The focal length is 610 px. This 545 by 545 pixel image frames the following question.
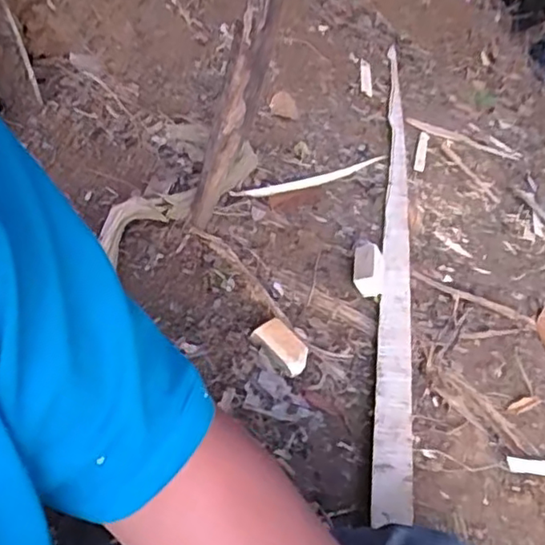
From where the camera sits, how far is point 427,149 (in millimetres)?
1560

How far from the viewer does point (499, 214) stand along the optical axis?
146.4cm

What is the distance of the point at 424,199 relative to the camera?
1345 millimetres

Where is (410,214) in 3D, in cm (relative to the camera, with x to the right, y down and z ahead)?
(29.0, -12.2, 126.7)

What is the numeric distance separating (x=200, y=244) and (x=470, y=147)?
1.064m

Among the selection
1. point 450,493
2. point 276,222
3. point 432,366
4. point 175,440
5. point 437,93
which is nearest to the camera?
point 175,440

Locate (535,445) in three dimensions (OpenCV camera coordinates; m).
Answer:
(0.396, 0.259, 0.915)

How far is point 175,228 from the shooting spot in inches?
37.60

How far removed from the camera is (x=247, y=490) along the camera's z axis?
303mm

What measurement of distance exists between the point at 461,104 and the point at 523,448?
1.584m

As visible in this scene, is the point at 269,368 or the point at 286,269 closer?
the point at 269,368

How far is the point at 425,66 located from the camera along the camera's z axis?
7.181 ft

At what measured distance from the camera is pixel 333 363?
898 millimetres

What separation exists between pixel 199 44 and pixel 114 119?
55.8 centimetres

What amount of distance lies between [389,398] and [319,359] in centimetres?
11.8

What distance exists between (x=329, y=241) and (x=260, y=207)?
0.138 m

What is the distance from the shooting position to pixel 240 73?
80.9 cm

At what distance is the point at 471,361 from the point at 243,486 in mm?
762

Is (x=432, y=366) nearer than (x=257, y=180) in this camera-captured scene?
Yes

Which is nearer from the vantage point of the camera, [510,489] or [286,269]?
[510,489]

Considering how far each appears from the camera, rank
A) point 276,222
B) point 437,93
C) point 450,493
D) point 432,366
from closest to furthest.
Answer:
1. point 450,493
2. point 432,366
3. point 276,222
4. point 437,93

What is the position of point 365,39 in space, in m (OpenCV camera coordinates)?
(0.351, -0.876, 2.257)

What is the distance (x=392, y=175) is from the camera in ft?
4.299
